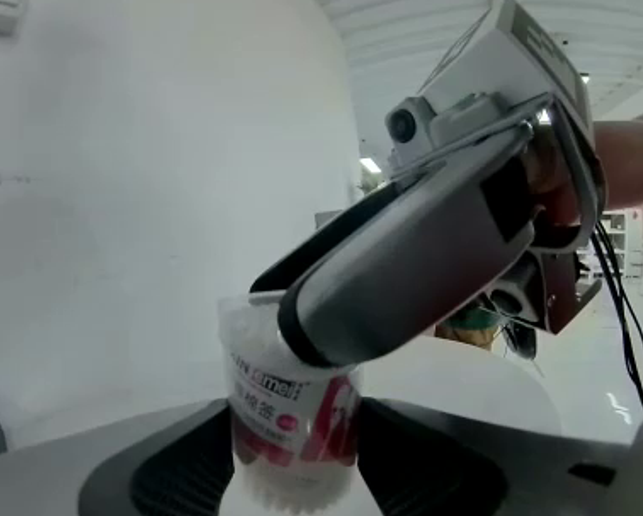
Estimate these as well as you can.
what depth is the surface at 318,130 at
The depth is 116.7 centimeters.
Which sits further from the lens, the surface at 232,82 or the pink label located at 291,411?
The surface at 232,82 is the farther one.
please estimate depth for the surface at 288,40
I'd estimate 93.3 centimeters.
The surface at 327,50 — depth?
Estimated at 143.9 centimeters.
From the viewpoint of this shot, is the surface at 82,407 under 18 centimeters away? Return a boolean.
False
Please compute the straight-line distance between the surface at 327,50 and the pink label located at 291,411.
Around 195.7 centimeters, point to point.
